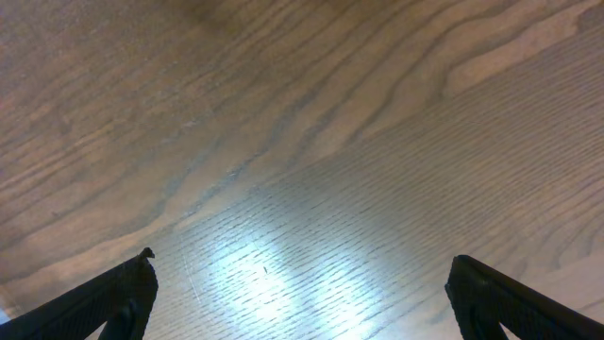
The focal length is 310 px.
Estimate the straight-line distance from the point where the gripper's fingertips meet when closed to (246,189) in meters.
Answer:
0.139

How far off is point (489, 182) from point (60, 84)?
317 mm

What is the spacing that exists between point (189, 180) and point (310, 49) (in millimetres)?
127

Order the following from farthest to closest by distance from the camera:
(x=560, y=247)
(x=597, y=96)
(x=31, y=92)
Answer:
(x=560, y=247) → (x=597, y=96) → (x=31, y=92)

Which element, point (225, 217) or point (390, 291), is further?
point (390, 291)

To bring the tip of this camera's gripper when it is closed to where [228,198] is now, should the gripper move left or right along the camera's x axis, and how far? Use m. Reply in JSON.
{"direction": "left", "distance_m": 0.052}

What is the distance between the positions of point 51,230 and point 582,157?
0.410m

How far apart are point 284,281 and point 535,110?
0.761 feet

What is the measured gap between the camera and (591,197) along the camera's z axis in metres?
0.245

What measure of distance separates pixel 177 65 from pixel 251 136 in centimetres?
6.8

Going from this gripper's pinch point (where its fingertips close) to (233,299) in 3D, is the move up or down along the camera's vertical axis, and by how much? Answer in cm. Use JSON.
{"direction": "down", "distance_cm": 7.2}

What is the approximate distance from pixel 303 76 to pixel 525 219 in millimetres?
212

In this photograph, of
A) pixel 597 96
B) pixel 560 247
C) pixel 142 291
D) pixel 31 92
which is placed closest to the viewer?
pixel 142 291

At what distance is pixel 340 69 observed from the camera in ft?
0.690

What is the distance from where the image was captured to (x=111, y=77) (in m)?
0.204

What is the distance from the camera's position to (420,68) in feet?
0.699

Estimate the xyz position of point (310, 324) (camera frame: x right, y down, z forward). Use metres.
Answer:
(0.010, 0.132, 0.259)

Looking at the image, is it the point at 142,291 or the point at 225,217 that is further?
the point at 225,217

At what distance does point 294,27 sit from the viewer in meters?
0.203

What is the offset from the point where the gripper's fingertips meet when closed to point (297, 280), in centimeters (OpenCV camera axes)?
(-0.1, 5.5, 15.3)

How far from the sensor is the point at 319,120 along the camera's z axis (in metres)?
0.218

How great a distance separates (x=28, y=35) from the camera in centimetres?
19.5

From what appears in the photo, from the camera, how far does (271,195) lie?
9.03 inches

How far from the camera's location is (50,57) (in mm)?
199

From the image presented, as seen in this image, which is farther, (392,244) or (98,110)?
(392,244)

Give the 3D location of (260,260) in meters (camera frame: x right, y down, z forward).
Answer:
(-0.031, 0.072, 0.242)

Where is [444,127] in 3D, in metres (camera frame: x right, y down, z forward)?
(0.107, -0.030, 0.224)
